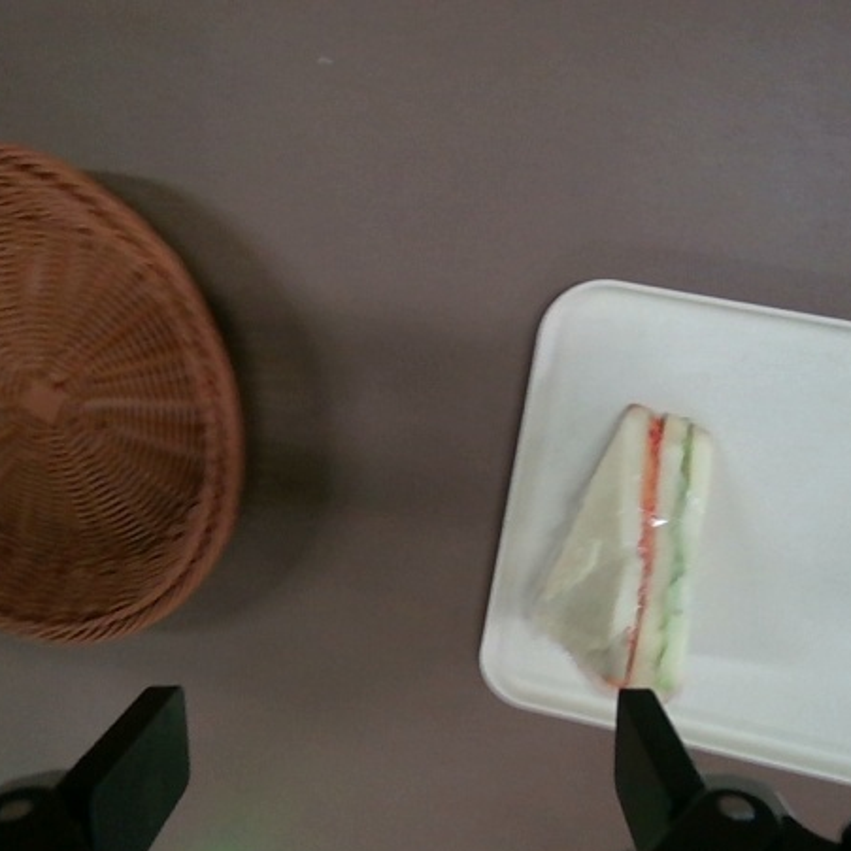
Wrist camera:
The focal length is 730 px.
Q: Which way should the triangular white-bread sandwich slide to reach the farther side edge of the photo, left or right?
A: Left
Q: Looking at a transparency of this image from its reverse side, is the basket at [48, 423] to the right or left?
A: Right
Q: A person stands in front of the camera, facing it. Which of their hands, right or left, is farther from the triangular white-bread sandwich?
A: Right
